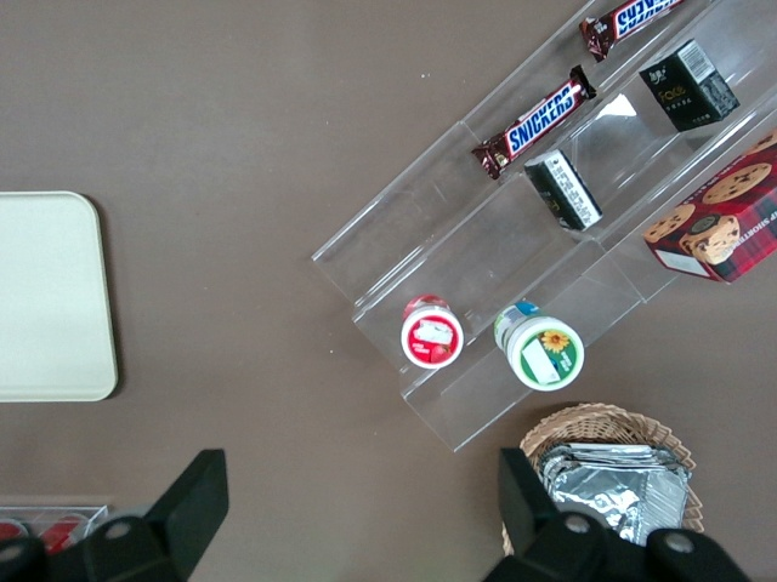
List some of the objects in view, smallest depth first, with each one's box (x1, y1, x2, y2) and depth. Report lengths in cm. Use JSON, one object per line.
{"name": "red cookie box", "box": [643, 129, 777, 281], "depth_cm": 33.0}
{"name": "small black box", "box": [640, 40, 739, 131], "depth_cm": 40.3}
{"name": "chocolate bar", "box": [524, 150, 602, 230], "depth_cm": 41.5}
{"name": "chocolate bar", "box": [472, 65, 596, 179], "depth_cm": 50.8}
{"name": "silver foil package", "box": [540, 444, 691, 546], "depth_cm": 53.9}
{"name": "clear plastic container", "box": [313, 0, 777, 450], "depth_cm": 56.5}
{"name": "round wicker basket", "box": [503, 404, 704, 555], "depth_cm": 57.9}
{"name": "white plastic tray", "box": [0, 192, 118, 401], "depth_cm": 59.5}
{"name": "clear plastic container", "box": [0, 506, 108, 554], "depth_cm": 61.5}

